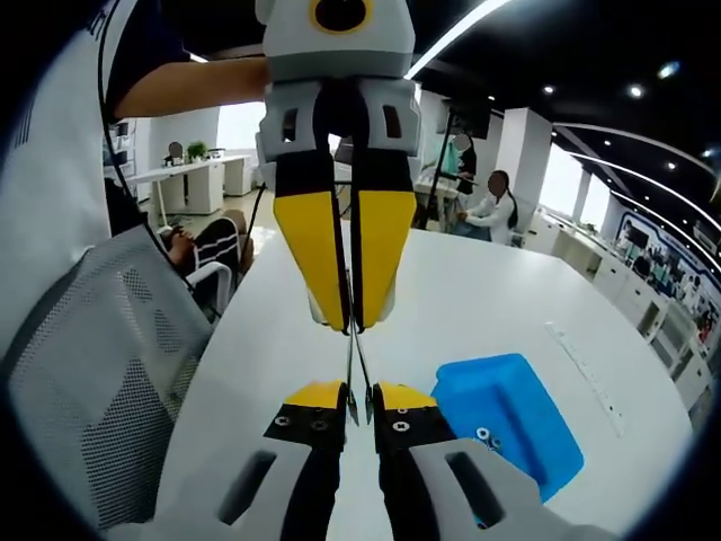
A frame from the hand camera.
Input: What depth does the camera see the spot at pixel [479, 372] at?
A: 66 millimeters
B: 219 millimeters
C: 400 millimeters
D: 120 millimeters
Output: B
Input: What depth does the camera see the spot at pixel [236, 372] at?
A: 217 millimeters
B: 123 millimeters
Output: A
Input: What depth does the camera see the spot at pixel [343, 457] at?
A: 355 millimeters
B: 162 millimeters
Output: B
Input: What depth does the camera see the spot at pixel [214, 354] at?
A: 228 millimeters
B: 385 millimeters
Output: A
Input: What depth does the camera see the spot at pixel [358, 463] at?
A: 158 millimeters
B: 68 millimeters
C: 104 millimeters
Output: A
